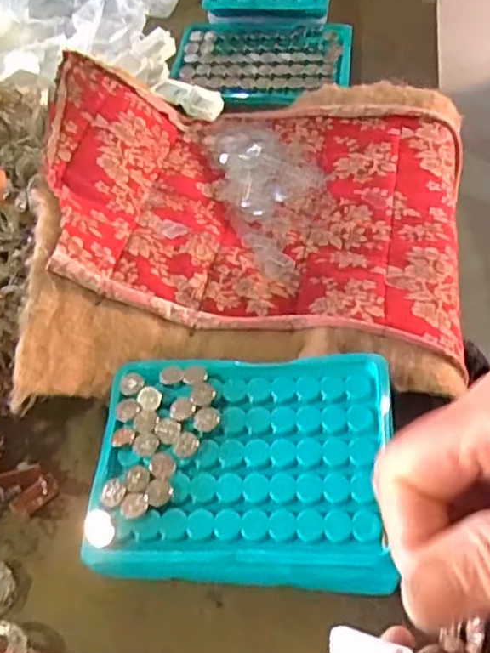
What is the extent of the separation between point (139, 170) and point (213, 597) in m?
0.247

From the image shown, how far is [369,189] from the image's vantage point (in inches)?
15.67

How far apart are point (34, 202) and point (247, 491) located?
0.195 meters

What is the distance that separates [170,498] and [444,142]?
0.288m

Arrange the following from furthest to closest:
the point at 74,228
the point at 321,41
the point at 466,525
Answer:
the point at 321,41, the point at 74,228, the point at 466,525

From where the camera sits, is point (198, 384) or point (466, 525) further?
point (198, 384)

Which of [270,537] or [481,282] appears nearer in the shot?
[270,537]

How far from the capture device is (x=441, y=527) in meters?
0.199

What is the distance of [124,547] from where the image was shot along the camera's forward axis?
28.0 cm

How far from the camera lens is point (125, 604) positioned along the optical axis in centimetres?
29.2

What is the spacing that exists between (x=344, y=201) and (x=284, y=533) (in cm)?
20.8

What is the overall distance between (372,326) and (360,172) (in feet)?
0.418

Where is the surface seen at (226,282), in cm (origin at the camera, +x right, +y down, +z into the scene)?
(-1.0, -2.5, 36.5)

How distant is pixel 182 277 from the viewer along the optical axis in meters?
0.362

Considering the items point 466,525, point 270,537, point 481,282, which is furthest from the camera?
point 481,282

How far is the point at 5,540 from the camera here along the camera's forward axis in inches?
12.36

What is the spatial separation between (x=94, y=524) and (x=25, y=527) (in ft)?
0.177

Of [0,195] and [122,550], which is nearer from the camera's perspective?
[122,550]

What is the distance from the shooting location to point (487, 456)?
0.637 ft

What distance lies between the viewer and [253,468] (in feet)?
0.960

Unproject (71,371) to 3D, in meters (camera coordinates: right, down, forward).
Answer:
(-0.086, 0.022, 0.326)

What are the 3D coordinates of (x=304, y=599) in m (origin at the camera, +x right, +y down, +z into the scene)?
(0.025, 0.114, 0.281)

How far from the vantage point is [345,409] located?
30.1 centimetres
